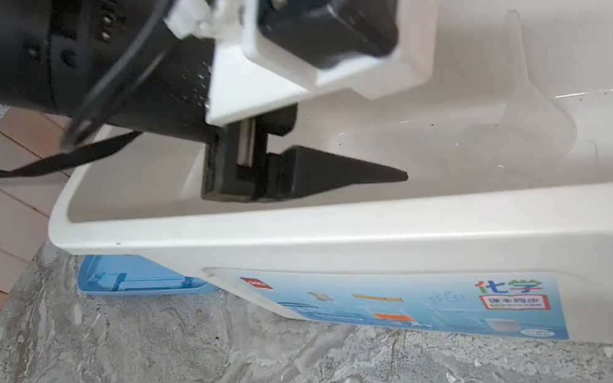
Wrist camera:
- The surface at (443, 233) is how far from the camera?
A) 18.3 cm
B) 7.0 cm
C) 29.6 cm
D) 11.3 cm
- D) 11.3 cm
- The surface at (518, 356) — depth?
A) 36.8 cm
B) 22.9 cm
C) 14.3 cm
- B) 22.9 cm
- the surface at (396, 40) further than 24 cm from cam
A) No
B) Yes
- A) No
- What's the depth of the surface at (176, 375) in this frame?
A) 4.5 cm
B) 38.6 cm
C) 18.8 cm
D) 9.2 cm
- B) 38.6 cm
- How far into the scene is the surface at (460, 117), counting from the camera?
A) 66.4 cm
B) 35.4 cm
- B) 35.4 cm
- Compute the depth of the surface at (240, 351) in camera coordinates.
A) 11.0 cm
B) 35.9 cm
C) 19.9 cm
D) 65.0 cm
- B) 35.9 cm
